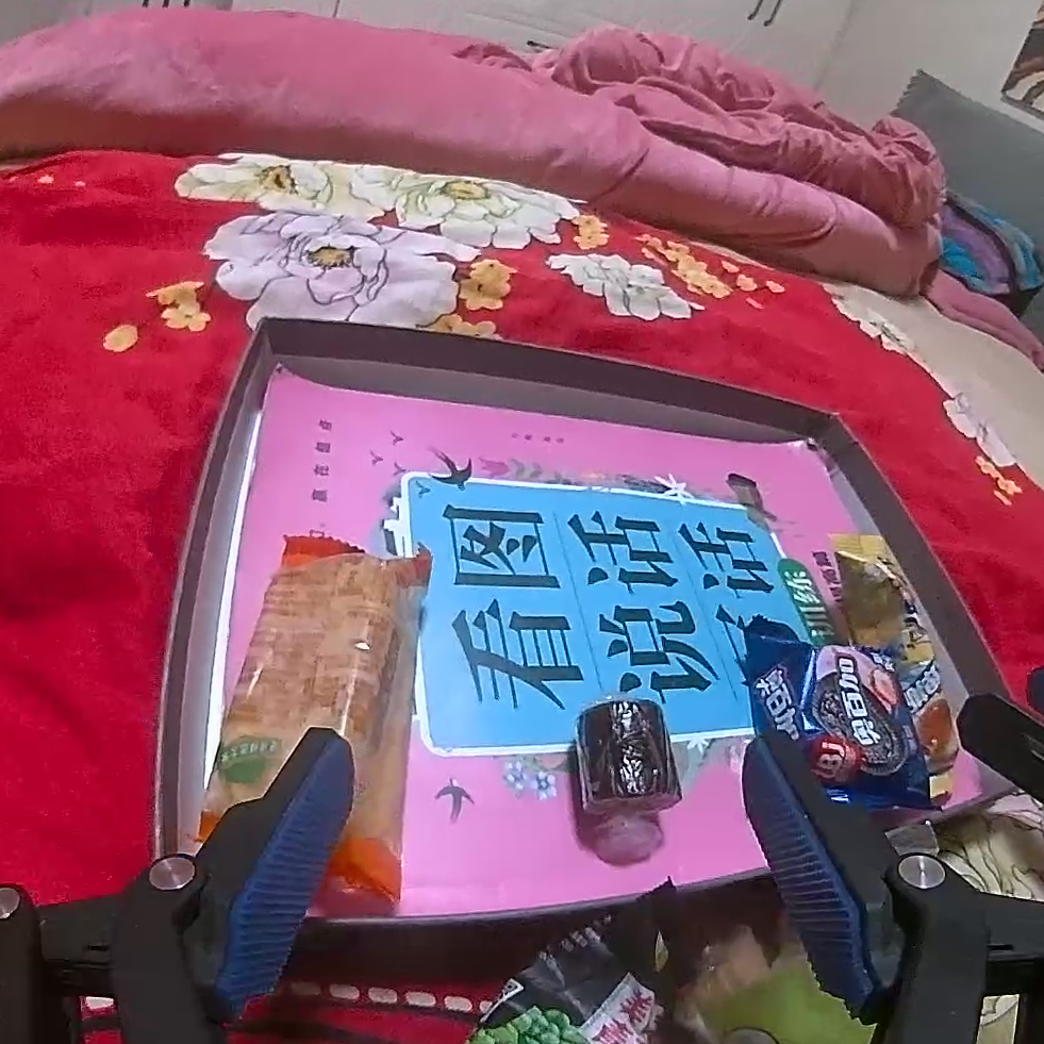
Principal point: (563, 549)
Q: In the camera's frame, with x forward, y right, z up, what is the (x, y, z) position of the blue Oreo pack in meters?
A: [0.204, 0.095, -0.045]
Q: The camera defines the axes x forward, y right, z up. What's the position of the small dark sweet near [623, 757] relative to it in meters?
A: [0.167, 0.018, -0.050]
